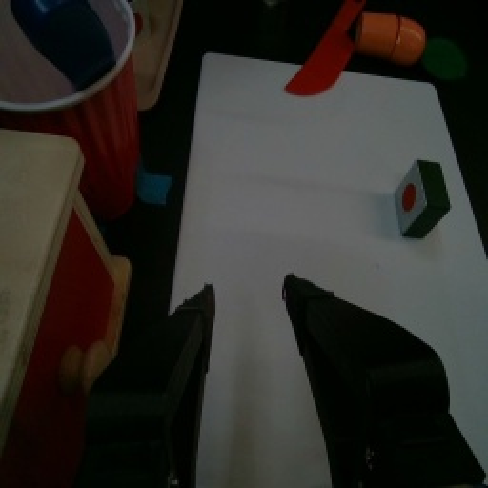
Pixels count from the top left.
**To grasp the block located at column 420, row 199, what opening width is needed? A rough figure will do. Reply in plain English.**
A grasp on the block located at column 420, row 199 requires a jaw opening of about 40 mm.

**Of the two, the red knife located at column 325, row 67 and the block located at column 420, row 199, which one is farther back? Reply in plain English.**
Of the red knife located at column 325, row 67 and the block located at column 420, row 199, the more remote from the camera is the red knife.

